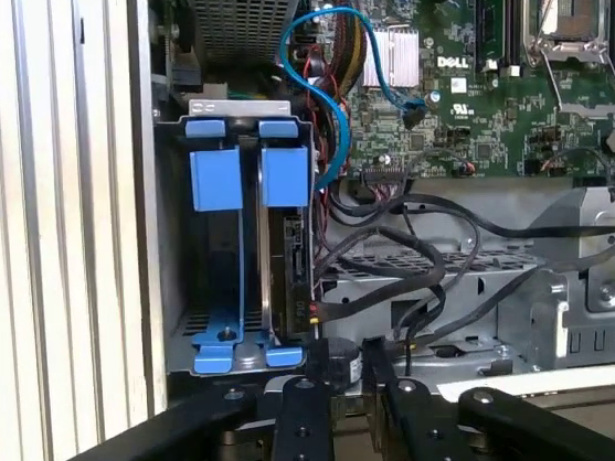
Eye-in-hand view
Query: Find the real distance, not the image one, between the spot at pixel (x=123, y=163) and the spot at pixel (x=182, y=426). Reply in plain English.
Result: Best guess: 27.8 centimeters.
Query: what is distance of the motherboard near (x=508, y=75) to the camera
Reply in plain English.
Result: 33.8 centimeters, roughly.
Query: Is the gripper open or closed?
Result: The gripper looks nearly closed, with only a narrow gap between its fingers.
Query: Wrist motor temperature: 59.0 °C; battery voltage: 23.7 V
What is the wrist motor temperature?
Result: The wrist motor temperature is 59.0 °C.
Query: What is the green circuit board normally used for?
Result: It connects a computer's components so they can work together.
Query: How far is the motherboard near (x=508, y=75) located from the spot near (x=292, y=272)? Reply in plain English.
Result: roughly 25.5 centimeters
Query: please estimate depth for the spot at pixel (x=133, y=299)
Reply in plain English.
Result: The camera is 33.8 centimeters from the spot at pixel (x=133, y=299).
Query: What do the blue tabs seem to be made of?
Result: Blue plastic
